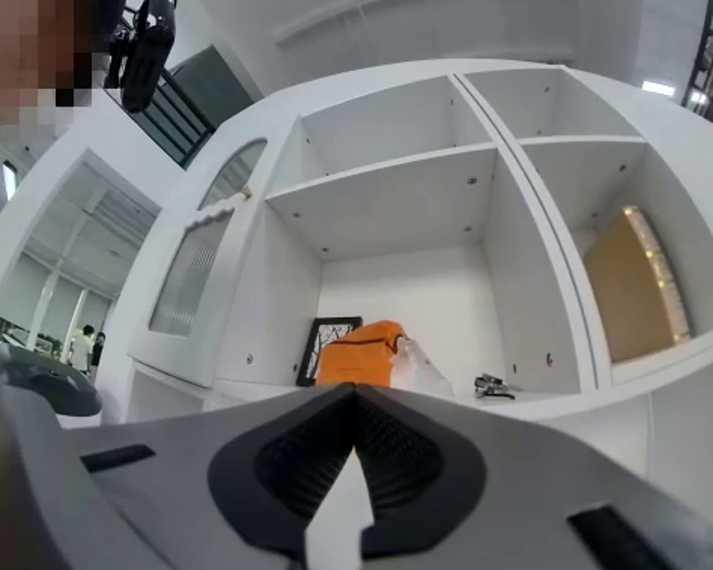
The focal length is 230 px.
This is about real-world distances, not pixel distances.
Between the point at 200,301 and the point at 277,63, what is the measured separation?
295.7 centimetres

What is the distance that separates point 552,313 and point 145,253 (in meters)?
1.848

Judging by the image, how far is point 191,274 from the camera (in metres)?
0.358

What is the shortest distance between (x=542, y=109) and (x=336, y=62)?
8.195ft

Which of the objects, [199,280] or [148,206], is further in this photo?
[148,206]

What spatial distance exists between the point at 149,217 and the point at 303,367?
205.6 cm

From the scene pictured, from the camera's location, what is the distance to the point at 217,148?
152.4cm

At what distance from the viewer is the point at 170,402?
378mm

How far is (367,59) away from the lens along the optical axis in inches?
68.30

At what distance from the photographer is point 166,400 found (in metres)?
0.370

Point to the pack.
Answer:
[361,352]

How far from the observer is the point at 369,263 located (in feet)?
1.717

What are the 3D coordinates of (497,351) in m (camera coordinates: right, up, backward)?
(0.246, -0.119, -0.358)

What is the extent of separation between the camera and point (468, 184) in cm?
31.9

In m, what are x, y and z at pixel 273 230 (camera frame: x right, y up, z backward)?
(-0.153, 0.098, -0.393)

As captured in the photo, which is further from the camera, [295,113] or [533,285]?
[295,113]

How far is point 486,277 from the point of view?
41.4cm

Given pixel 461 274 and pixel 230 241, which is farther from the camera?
pixel 461 274
